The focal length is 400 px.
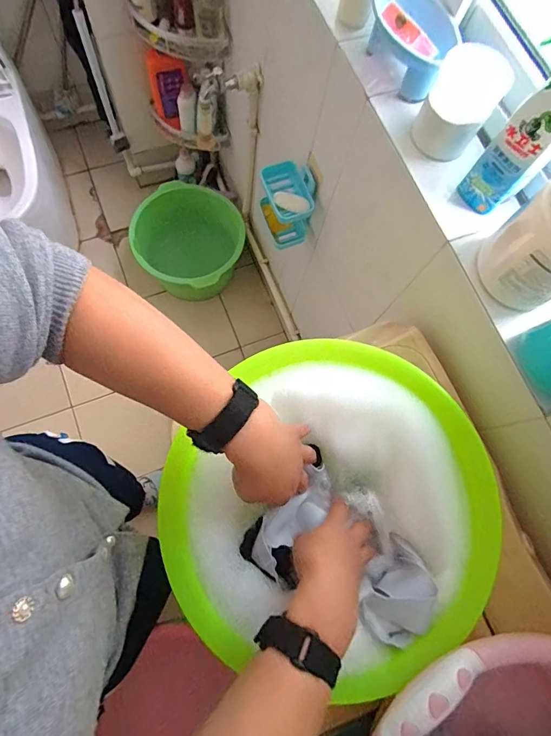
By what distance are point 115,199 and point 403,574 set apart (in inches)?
62.27

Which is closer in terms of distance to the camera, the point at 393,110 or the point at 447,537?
the point at 447,537

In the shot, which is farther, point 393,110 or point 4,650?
point 393,110

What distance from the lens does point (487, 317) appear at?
1.724 feet

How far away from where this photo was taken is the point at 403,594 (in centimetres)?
43.2

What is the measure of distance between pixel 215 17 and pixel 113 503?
43.88 inches

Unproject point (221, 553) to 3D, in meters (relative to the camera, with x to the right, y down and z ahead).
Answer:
(-0.059, 0.203, 0.441)

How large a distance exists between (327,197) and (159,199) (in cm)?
70.3

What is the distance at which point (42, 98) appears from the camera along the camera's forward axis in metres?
1.370

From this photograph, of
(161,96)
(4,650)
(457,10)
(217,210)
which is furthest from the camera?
(217,210)

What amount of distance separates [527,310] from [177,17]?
1091 millimetres

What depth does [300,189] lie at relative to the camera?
0.857 meters

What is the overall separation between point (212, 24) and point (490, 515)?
1.172m

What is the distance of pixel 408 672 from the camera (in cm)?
39.8

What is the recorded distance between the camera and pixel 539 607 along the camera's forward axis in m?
0.504

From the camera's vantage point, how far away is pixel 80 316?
275 millimetres

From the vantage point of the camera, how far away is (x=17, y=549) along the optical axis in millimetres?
224

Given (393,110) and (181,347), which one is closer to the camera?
(181,347)

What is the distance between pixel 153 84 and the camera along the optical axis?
1.131 meters

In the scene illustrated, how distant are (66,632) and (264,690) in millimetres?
154

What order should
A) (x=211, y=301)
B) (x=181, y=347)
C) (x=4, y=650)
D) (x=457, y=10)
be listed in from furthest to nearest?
(x=211, y=301), (x=457, y=10), (x=181, y=347), (x=4, y=650)

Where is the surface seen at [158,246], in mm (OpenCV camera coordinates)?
(-398, -414, 1376)

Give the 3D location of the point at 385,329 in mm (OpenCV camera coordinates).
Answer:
(171, -59, 625)
